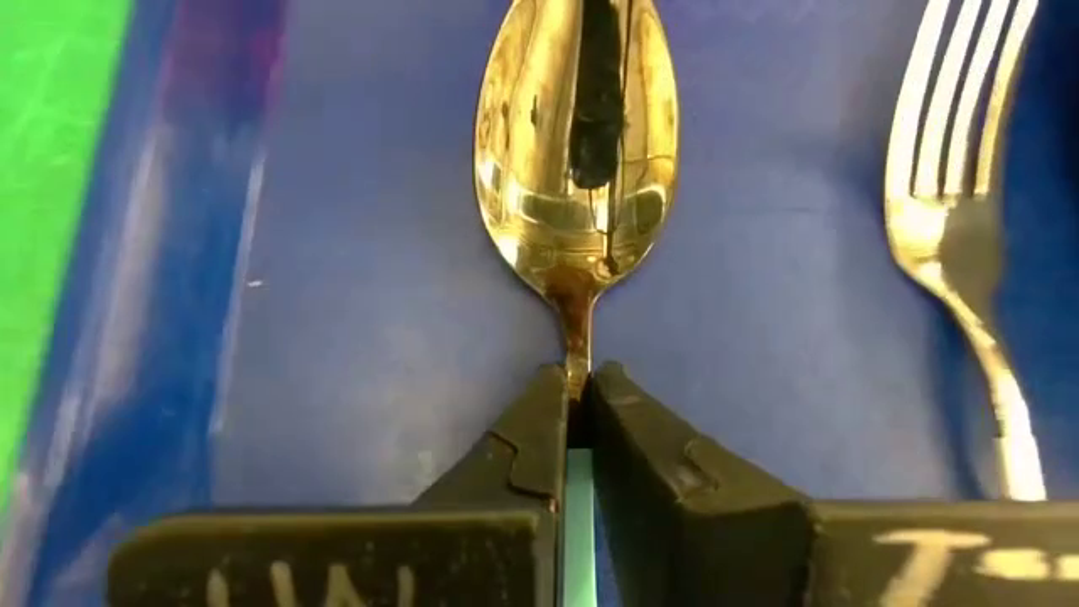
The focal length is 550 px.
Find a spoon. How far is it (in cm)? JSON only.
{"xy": [579, 137], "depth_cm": 10.7}
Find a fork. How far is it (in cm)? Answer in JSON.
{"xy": [961, 186], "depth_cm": 12.1}
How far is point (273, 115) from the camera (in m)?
0.123
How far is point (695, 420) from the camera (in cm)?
10.9
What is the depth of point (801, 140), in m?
0.125
